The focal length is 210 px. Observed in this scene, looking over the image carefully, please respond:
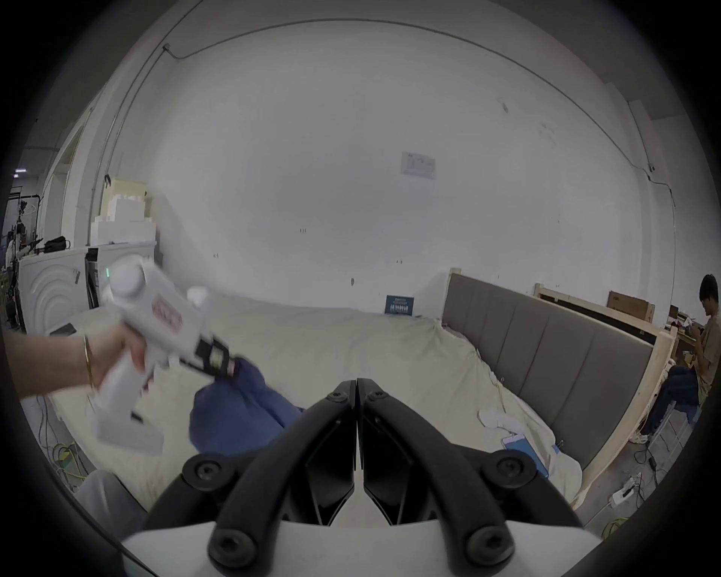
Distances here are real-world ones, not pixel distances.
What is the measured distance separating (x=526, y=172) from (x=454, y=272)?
1075 millimetres

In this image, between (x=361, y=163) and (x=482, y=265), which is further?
(x=482, y=265)

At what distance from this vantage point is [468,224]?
1.245 m

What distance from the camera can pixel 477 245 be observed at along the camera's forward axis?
1.269 m

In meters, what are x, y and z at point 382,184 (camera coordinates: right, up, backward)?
(0.130, 0.638, -1.202)

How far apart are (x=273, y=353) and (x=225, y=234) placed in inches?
40.84

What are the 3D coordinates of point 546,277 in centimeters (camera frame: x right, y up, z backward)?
(150.7, 9.9, -130.7)

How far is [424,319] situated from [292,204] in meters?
1.061

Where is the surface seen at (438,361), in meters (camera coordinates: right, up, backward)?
(0.282, -0.262, -0.713)

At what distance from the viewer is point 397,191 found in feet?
3.970

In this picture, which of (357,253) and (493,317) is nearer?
(493,317)

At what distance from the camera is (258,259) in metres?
1.278

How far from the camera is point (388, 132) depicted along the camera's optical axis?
113.0 cm

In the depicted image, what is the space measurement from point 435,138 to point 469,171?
318 millimetres

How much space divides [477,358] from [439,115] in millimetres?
1523

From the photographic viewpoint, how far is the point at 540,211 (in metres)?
1.213

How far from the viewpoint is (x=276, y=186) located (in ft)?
3.911

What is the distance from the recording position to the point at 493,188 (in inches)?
47.04

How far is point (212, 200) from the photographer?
119.4 cm

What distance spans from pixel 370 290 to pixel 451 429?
0.987 meters
